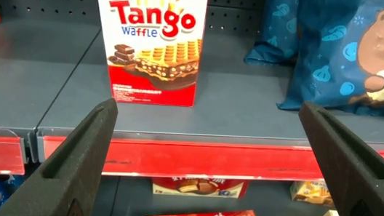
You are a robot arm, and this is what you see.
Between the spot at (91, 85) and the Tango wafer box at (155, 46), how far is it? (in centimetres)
That's roughly 12.9 centimetres.
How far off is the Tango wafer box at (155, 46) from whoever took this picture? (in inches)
Maybe 10.6 inches.
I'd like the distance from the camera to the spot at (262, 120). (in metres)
I'd estimate 0.307 metres.
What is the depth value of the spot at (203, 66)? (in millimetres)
It's about 404 millimetres away.
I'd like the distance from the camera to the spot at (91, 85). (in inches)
It's about 13.3 inches away.
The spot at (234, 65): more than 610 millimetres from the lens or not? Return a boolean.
false
